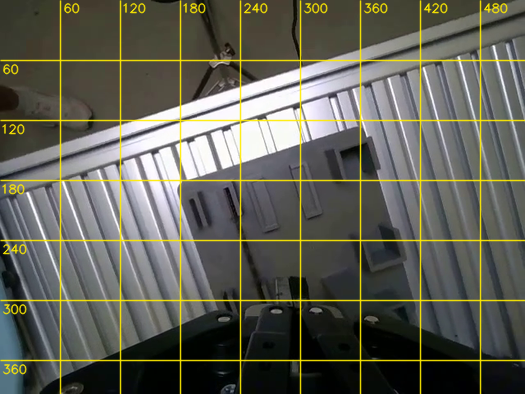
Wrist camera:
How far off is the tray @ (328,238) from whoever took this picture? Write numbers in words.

fourteen inches

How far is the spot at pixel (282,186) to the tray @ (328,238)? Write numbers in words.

three inches

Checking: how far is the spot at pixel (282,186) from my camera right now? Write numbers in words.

thirteen inches

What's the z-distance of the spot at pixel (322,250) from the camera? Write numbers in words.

fourteen inches

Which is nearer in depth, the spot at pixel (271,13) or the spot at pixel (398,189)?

the spot at pixel (398,189)

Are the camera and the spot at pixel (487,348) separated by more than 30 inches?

no

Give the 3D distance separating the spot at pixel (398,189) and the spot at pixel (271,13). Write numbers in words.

thirty-nine inches

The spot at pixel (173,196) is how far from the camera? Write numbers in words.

fourteen inches

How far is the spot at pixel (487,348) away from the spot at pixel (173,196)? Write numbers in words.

fifteen inches

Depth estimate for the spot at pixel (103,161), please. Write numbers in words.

thirteen inches

